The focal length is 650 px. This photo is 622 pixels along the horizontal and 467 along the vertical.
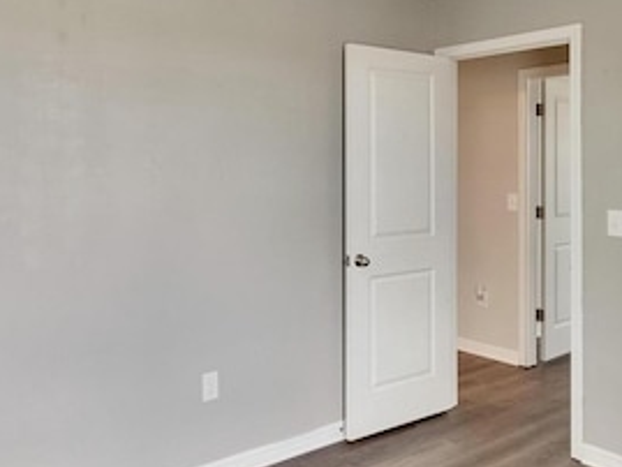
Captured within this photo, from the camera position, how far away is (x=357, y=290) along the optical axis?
3.52 metres

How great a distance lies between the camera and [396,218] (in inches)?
142

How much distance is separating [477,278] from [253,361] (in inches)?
96.4

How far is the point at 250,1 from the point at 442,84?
1.32 m

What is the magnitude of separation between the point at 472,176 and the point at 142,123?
3033 millimetres

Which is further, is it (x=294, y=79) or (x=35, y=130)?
(x=294, y=79)

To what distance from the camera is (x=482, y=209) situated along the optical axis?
4.99 meters

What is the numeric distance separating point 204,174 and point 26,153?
80cm

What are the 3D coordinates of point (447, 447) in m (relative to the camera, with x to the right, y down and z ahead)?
(0.70, 1.08, 3.53)

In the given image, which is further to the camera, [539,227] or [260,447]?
[539,227]

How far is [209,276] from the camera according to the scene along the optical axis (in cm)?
301

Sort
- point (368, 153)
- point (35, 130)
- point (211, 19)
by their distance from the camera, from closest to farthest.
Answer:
point (35, 130)
point (211, 19)
point (368, 153)

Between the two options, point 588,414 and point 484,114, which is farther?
point 484,114

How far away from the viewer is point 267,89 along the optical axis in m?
3.13

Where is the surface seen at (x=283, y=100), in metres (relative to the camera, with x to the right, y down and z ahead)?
(-0.14, -0.68, 3.20)

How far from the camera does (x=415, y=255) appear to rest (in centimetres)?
371

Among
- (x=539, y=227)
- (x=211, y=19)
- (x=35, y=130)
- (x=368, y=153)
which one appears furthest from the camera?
(x=539, y=227)

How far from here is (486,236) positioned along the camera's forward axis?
16.3 ft

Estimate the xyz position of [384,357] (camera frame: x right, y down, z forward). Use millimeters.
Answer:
(398, 654, 3667)

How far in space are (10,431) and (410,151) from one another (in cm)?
237

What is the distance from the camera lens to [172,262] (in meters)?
2.88

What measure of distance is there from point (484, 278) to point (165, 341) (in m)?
2.91

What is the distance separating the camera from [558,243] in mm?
4919
